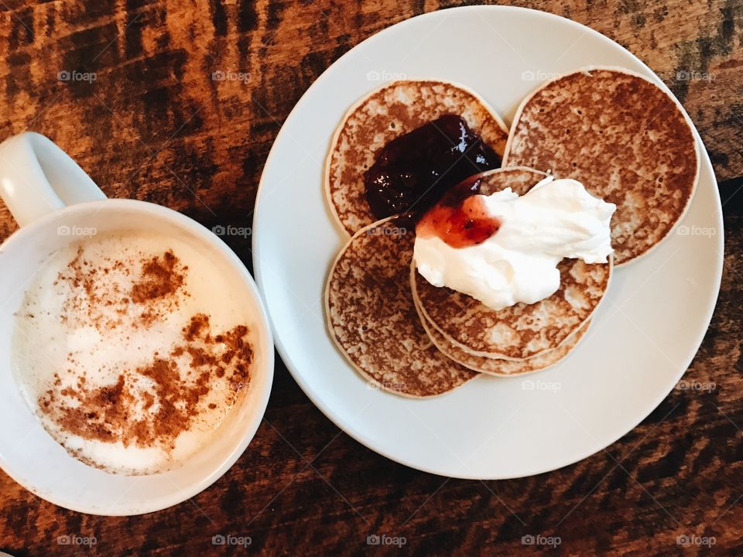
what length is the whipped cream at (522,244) ~90mm
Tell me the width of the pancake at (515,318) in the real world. ~90mm
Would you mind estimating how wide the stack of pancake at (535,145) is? ~196mm
